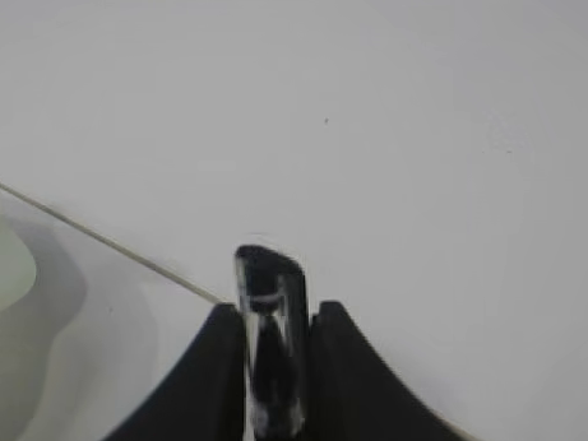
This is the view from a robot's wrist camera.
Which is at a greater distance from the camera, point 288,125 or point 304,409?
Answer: Point 288,125
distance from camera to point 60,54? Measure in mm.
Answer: 514 mm
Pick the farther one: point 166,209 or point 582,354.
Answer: Point 166,209
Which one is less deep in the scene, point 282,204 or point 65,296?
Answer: Point 65,296
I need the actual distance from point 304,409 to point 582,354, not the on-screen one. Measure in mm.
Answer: 218 mm
